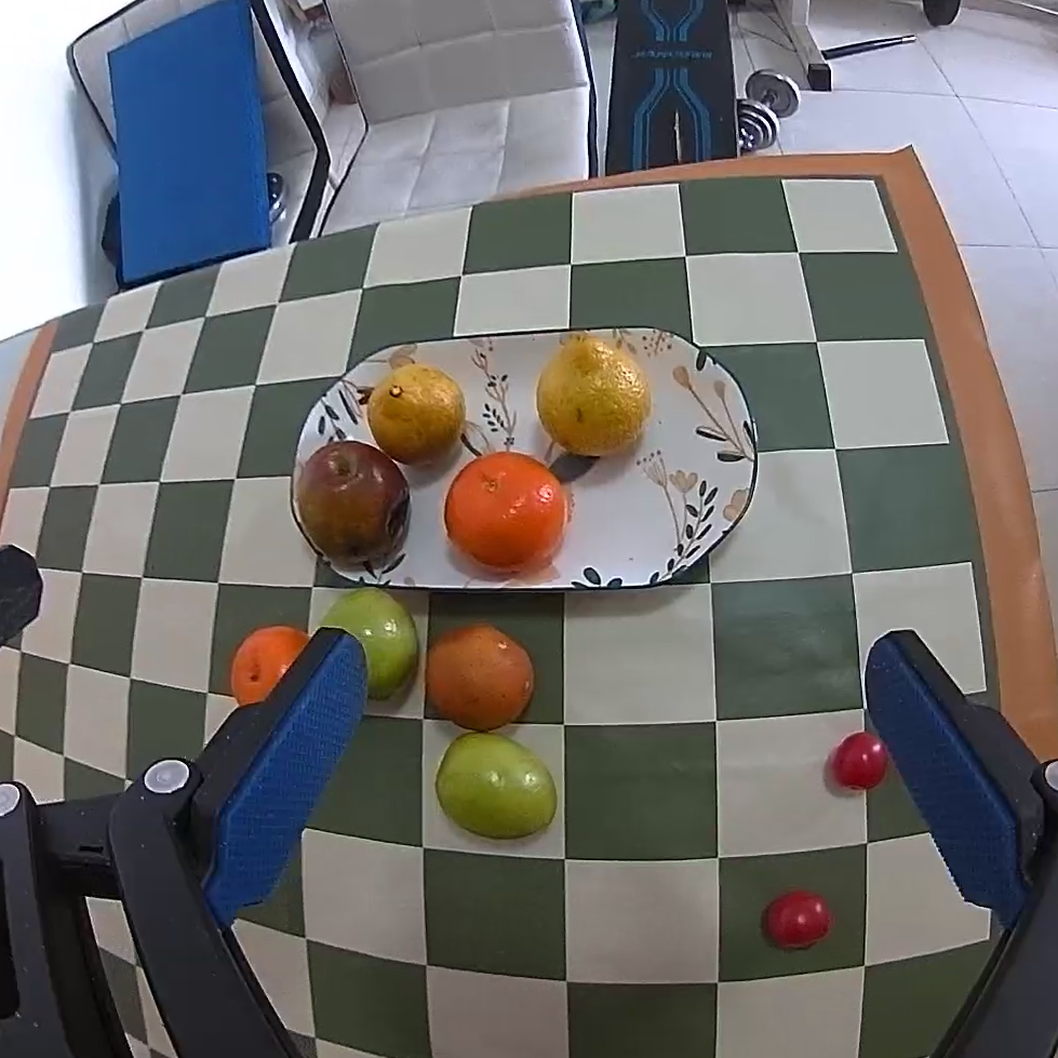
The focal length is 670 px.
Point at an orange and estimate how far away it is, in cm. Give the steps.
Position in the image: (507, 510)
Edge pixels: (447, 491), (563, 530)
Size in the image = √((563 − 447)² + (530 − 491)²) = 122 px
Physical size ≈ 6.4 cm
Depth = focal length × physical size / size in the image = 670 × 6.4 / 122 = 35.1 cm
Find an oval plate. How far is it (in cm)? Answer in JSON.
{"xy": [651, 510], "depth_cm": 37.7}
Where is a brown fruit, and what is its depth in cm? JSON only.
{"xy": [477, 671], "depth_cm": 30.7}
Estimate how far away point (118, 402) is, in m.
0.473
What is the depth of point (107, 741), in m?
0.352
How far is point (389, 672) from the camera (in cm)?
32.4
